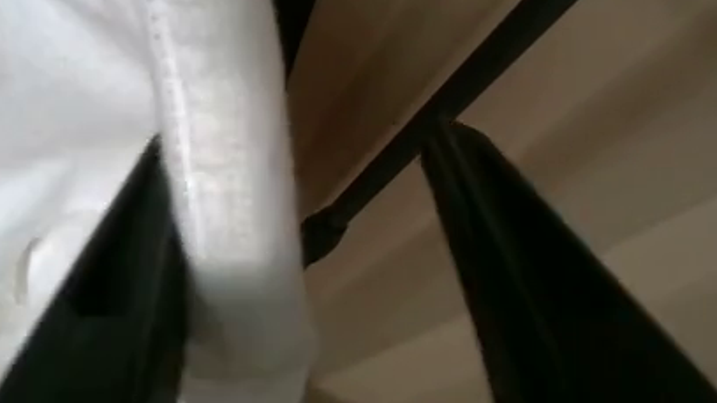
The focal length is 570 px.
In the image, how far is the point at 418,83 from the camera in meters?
0.657

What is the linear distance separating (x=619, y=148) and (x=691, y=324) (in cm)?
19.4

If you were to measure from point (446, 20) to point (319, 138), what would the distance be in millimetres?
292

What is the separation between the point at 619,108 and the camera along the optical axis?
0.524m

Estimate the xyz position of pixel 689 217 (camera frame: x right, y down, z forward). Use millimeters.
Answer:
(285, 12, 540)

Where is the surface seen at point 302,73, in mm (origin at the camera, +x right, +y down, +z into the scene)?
(-76, -174, 755)

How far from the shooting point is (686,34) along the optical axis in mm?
456

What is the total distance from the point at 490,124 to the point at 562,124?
7.4 centimetres

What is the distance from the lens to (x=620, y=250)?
604mm

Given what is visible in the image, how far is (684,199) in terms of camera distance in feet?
1.755

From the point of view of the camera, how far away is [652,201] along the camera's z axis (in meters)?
0.555

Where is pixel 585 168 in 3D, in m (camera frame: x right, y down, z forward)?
(0.215, -0.034, 0.581)

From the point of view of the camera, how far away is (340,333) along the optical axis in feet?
3.560

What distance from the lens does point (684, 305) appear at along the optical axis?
595mm

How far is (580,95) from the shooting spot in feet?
1.772

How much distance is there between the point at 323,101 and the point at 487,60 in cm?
49.1
